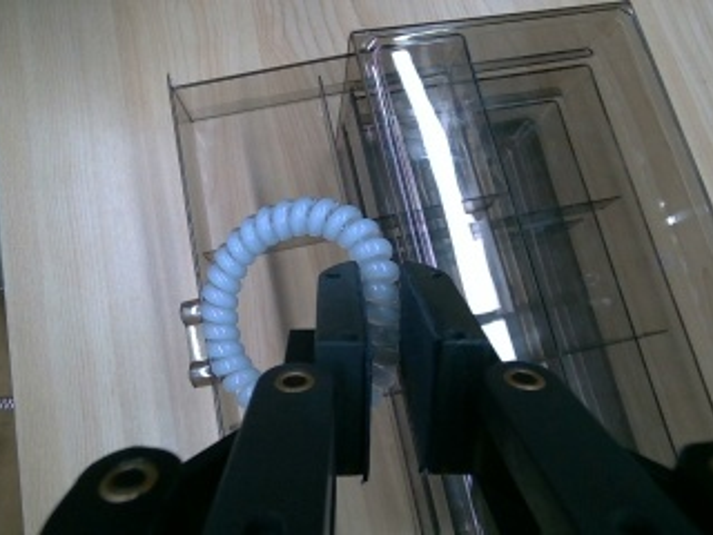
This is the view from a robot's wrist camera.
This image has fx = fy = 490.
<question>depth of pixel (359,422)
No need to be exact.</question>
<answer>8 cm.</answer>
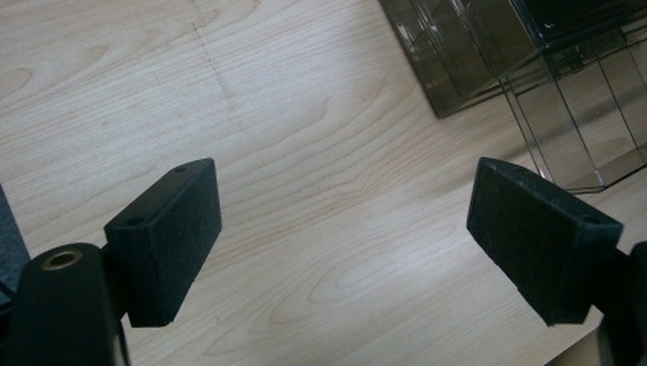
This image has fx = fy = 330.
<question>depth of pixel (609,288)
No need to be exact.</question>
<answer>7 cm.</answer>
